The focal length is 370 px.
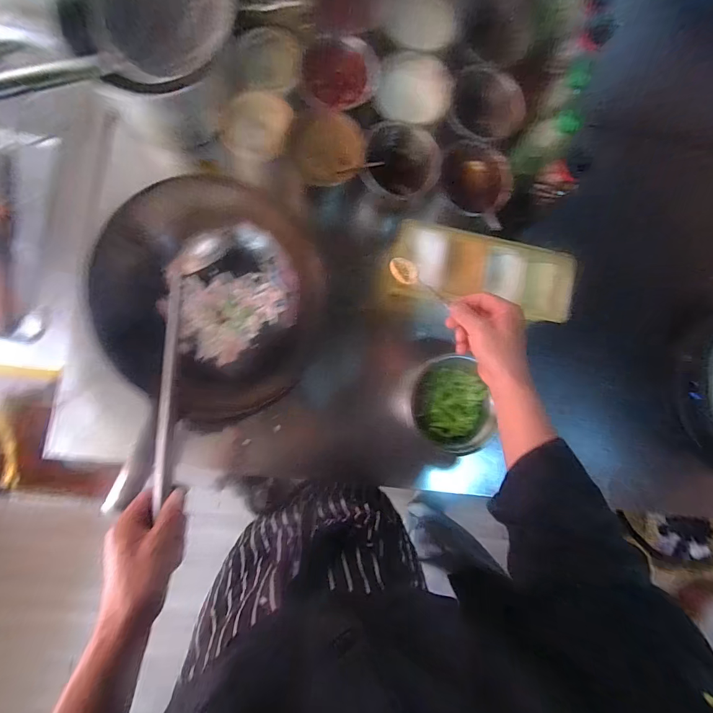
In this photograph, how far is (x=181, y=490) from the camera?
450 millimetres

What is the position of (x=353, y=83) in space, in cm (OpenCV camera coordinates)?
(-0.6, -46.5, 62.3)

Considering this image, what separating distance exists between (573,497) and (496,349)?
175 millimetres

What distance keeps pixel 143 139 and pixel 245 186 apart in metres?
0.195

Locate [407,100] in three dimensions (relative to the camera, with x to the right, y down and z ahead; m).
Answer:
(0.090, -0.451, 0.644)

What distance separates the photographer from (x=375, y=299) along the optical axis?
701 mm

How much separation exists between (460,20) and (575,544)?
81.7cm

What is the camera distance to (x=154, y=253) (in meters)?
0.591

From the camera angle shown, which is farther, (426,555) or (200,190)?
(426,555)

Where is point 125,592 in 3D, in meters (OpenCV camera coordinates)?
(-0.230, 0.235, 0.365)

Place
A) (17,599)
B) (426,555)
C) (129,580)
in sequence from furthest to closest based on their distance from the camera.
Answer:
1. (17,599)
2. (426,555)
3. (129,580)

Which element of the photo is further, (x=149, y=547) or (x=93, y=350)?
(x=93, y=350)

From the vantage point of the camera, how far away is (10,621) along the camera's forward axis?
1338 mm

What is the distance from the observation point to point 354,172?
615 millimetres

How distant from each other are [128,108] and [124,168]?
0.326 ft

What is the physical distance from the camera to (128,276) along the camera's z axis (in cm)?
56.6

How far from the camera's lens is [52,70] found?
47.8 cm

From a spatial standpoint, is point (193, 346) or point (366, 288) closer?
point (193, 346)

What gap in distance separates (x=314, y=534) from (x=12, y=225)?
69.9 centimetres

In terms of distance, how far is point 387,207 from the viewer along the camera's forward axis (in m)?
0.660

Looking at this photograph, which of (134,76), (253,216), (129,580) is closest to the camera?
(129,580)

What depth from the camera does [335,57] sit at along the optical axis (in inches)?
23.79

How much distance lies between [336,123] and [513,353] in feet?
1.536
